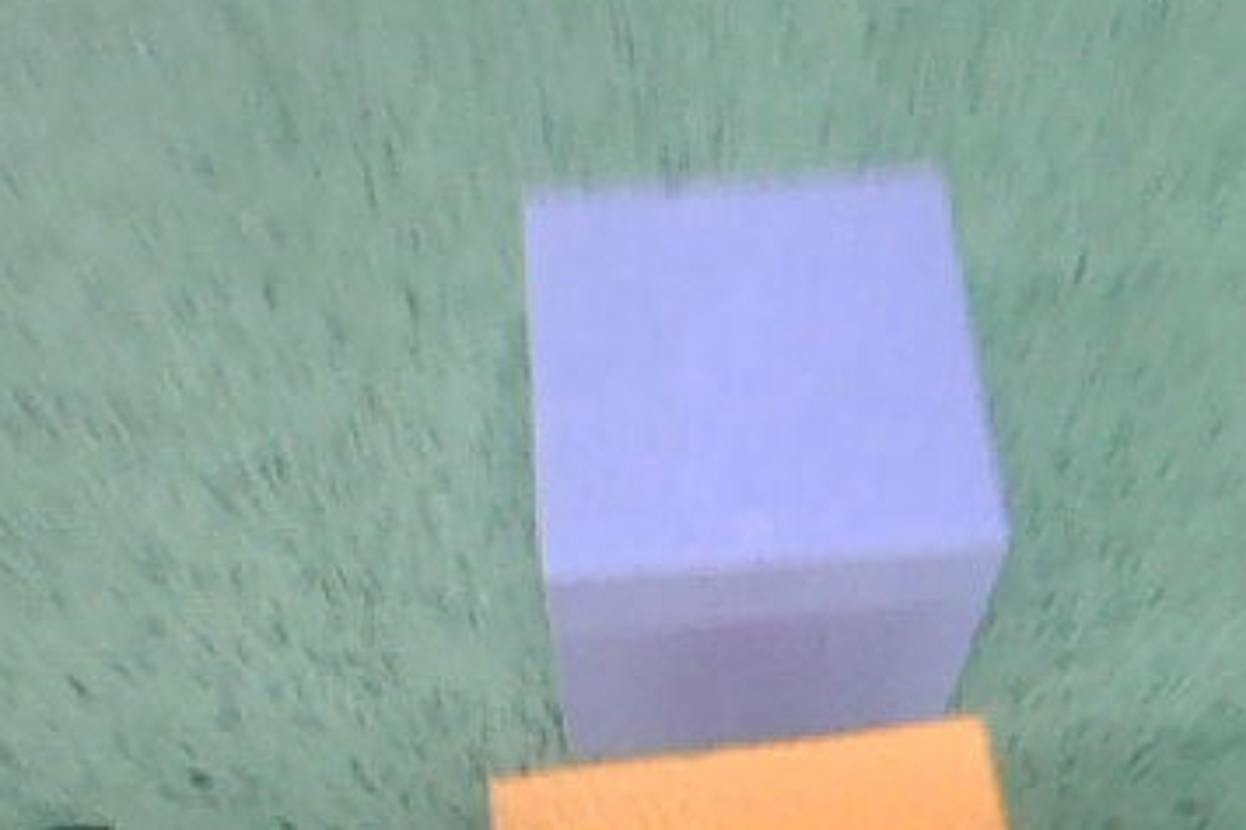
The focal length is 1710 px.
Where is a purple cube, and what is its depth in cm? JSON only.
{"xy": [761, 429], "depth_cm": 22.6}
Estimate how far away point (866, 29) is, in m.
0.339
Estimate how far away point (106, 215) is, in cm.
31.2
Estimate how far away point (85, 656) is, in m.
0.271
